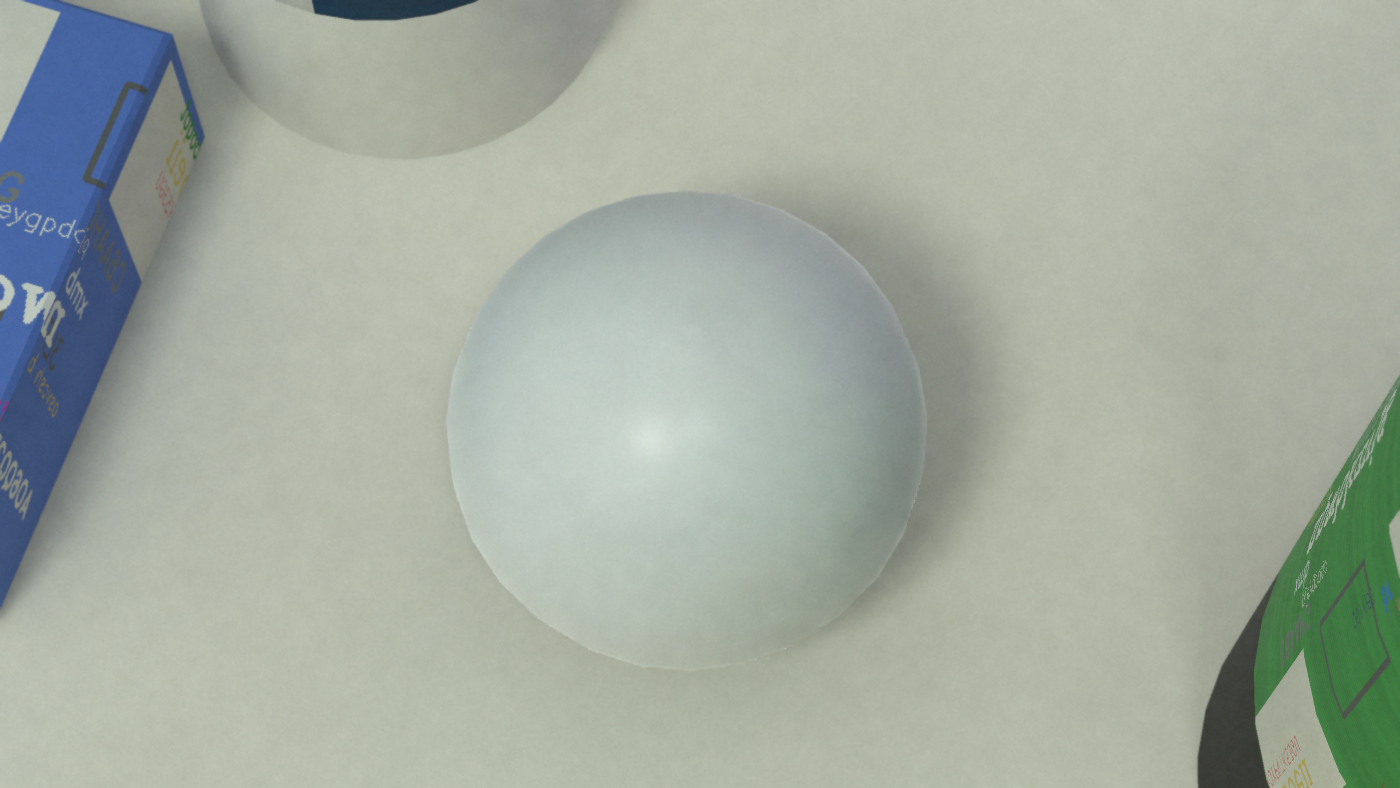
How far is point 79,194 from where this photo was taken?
37.8 centimetres

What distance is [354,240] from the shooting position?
411 millimetres

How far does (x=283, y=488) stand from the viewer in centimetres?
39.7

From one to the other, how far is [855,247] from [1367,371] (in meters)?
0.07

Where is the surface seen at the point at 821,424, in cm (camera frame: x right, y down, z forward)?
(1.4, 0.4, 34.3)

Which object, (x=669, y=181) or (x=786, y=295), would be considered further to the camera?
(x=669, y=181)

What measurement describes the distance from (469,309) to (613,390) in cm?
7.1

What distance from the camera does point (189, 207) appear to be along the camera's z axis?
41.2 cm

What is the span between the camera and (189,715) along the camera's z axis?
385mm

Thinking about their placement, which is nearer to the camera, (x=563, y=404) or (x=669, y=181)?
(x=563, y=404)

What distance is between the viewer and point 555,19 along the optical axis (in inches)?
15.71

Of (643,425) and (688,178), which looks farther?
(688,178)

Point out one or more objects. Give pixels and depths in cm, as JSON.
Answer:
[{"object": "ball", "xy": [686, 430], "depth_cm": 33.9}]

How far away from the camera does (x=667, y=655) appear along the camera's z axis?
35.7 centimetres

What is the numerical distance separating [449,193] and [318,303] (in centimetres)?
2.4

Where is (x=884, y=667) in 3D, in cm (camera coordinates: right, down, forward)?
(2.4, 3.6, 38.9)

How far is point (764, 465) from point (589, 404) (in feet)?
0.07

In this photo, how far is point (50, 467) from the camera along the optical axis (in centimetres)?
39.2
